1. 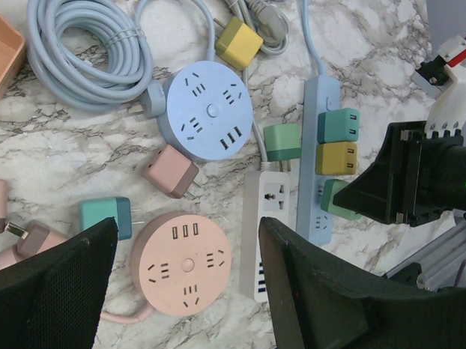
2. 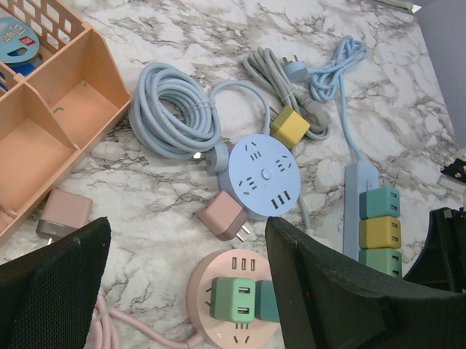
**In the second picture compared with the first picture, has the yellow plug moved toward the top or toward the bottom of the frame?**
toward the bottom

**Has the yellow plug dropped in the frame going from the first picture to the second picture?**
yes

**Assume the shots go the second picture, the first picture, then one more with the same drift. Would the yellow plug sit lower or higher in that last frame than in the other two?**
higher

